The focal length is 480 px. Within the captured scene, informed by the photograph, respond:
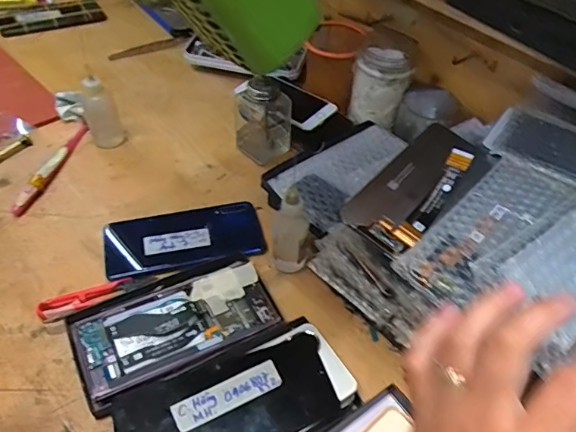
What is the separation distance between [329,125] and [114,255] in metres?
0.30

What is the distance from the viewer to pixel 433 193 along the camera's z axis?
0.38 metres

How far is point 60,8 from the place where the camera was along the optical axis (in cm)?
77.6

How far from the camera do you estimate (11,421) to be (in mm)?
380

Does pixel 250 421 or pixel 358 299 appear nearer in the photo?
pixel 250 421

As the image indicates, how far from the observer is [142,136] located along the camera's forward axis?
627 mm

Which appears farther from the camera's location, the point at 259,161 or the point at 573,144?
the point at 259,161

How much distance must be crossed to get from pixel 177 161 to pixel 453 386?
444mm

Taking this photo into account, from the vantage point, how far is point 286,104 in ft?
1.88

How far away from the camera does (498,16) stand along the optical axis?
0.43 metres

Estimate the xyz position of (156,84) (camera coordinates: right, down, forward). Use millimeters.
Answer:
(-182, -184, 692)

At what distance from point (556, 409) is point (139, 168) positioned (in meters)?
0.50

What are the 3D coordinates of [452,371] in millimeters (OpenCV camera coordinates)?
(84, 80, 243)

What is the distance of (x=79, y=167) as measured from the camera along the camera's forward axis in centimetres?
57.0

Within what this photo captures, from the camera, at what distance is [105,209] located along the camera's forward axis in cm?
52.8

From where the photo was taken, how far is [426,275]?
0.32 metres

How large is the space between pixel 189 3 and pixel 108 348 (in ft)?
0.95

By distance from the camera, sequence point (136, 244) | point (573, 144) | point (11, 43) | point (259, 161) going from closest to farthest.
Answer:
point (573, 144)
point (136, 244)
point (259, 161)
point (11, 43)

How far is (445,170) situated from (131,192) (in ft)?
1.14

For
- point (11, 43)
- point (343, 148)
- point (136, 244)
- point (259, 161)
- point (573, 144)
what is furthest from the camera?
point (11, 43)

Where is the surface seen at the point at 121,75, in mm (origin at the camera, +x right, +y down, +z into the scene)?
(-243, -207, 732)

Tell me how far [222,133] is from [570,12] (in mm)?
408

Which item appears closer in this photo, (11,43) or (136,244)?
(136,244)
